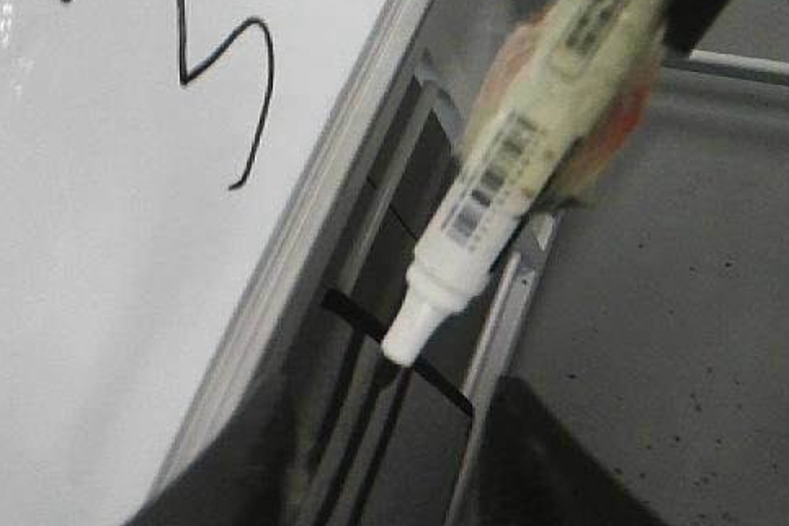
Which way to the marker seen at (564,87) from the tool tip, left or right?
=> My answer: right.
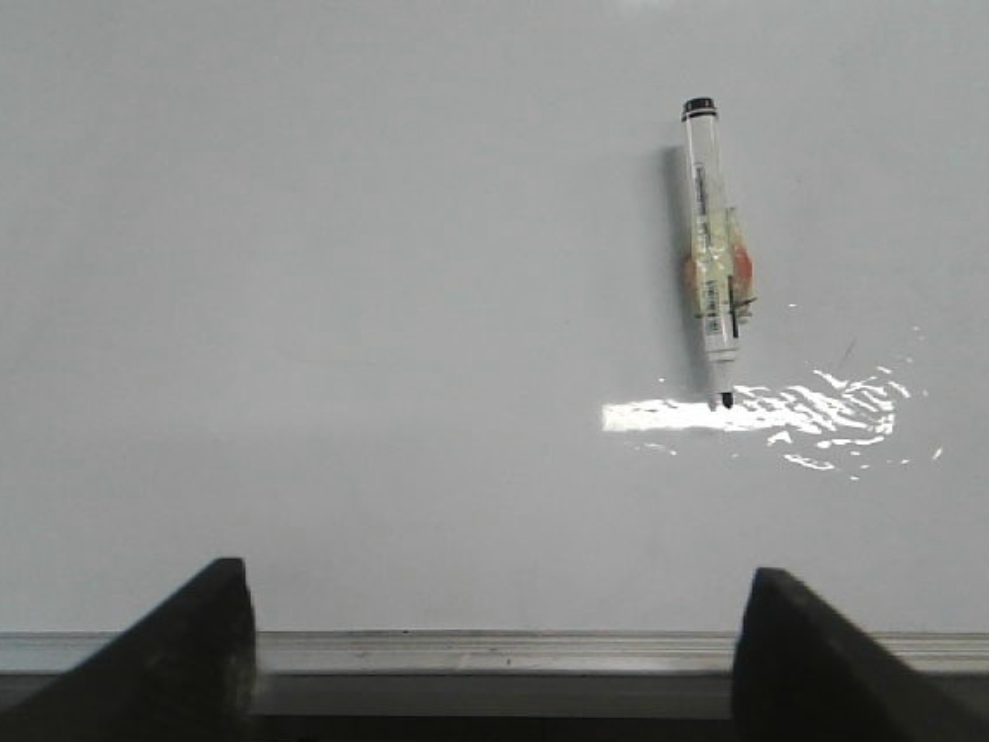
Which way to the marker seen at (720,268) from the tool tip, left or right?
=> My answer: right.
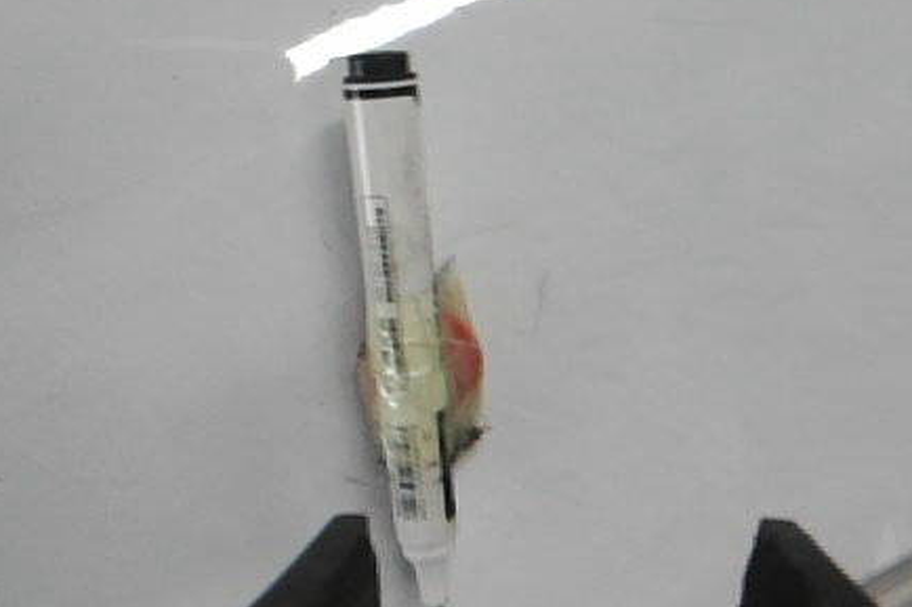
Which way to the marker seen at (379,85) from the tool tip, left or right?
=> My answer: left.
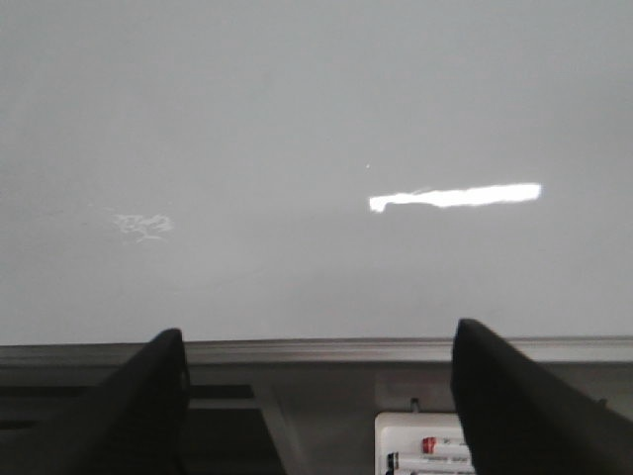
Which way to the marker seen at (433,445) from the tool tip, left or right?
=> My answer: right.
